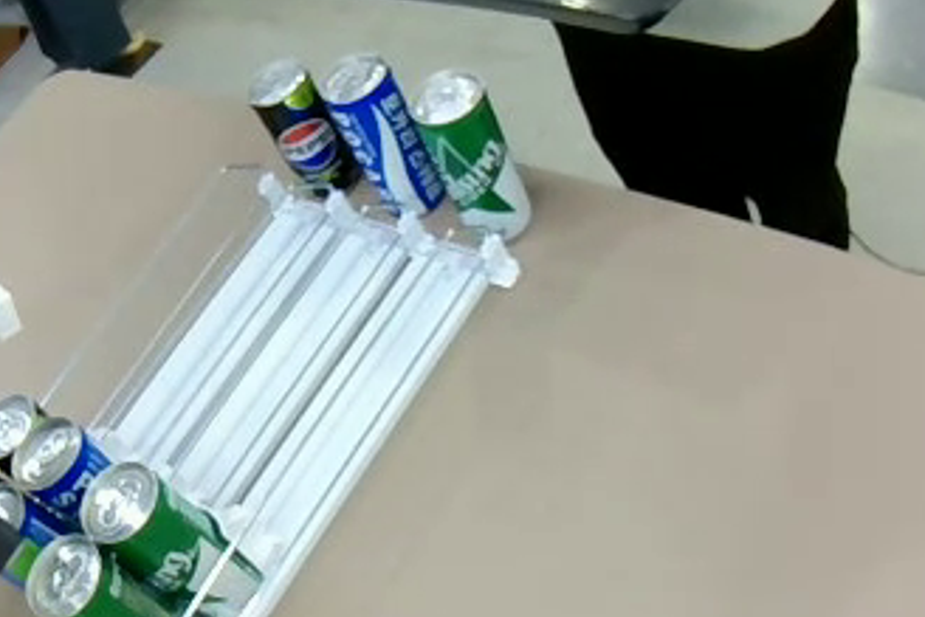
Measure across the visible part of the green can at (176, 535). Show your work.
Actual size ~ 5.3 cm
Edge pixels: (143, 578), (198, 507)
Apparent size = sqrt((198 - 143)**2 + (578 - 507)**2) = 90 px
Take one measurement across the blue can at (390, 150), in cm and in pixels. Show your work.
Actual size ~ 13.1 cm
Edge pixels: (344, 58), (421, 212)
Apparent size = sqrt((421 - 344)**2 + (212 - 58)**2) = 172 px
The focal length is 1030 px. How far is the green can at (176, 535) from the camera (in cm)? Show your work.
Distance = focal length * actual size / apparent size = 1030 * 5.3 / 90 = 60.7 cm
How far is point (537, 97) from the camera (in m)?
2.098
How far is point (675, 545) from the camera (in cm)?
58.2
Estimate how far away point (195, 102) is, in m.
0.993
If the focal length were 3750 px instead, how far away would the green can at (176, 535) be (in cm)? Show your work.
Distance = focal length * actual size / apparent size = 3750 * 5.3 / 90 = 220.8 cm
